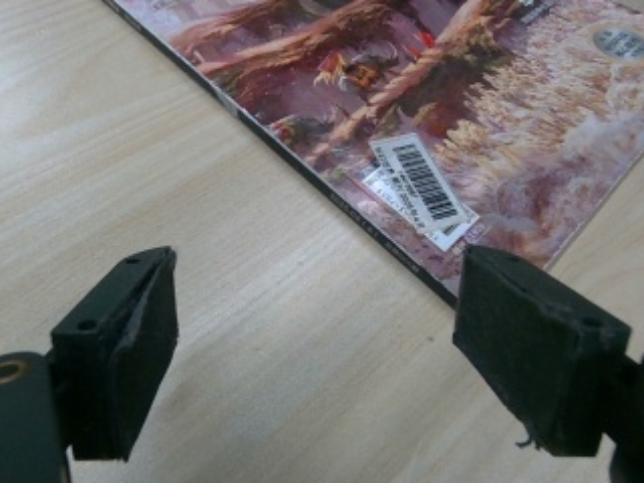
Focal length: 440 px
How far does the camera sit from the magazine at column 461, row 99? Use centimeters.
17.8 centimetres
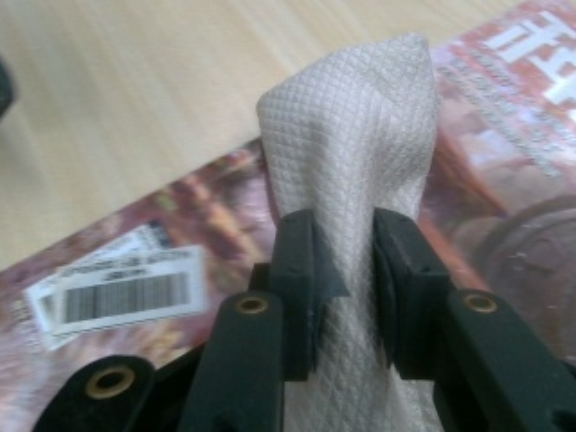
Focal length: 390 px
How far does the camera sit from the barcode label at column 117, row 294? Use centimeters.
10.9 centimetres
